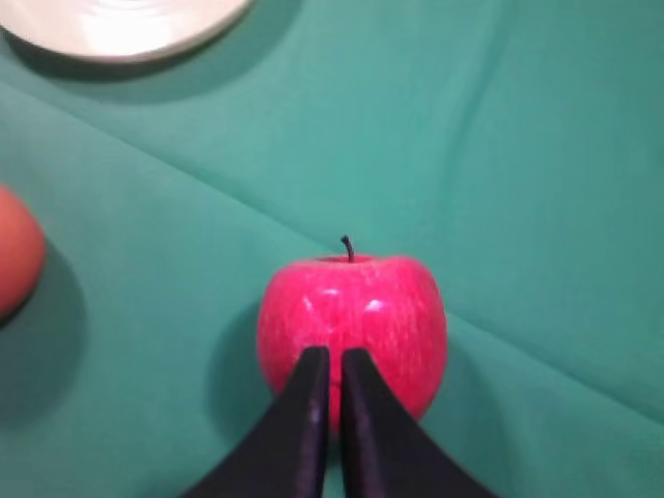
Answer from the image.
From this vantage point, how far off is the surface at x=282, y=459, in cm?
7.4
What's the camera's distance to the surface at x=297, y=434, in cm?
8.1
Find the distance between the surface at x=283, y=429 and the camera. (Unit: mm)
82
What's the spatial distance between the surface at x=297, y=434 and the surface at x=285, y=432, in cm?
0.2
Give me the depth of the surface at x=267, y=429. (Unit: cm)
8.2
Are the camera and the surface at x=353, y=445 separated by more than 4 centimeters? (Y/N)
Y.
